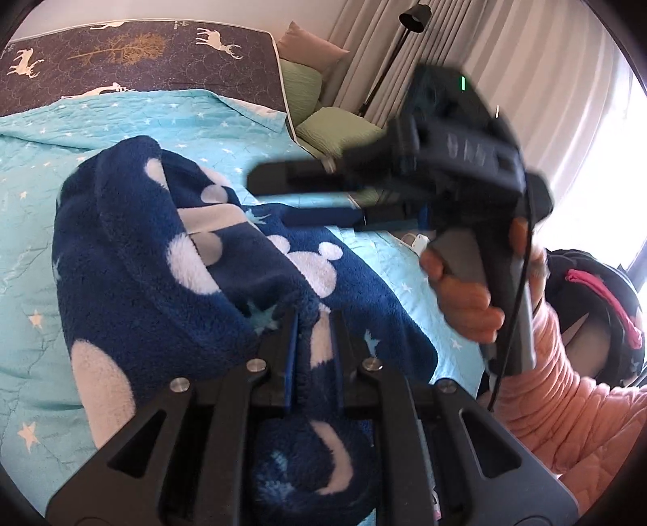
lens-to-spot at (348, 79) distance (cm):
114
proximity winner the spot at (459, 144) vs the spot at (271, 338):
spot at (459, 144)
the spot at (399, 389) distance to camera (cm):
7
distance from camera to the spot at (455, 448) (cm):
4
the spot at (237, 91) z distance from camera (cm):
81
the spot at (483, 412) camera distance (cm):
5
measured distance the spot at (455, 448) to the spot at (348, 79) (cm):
154
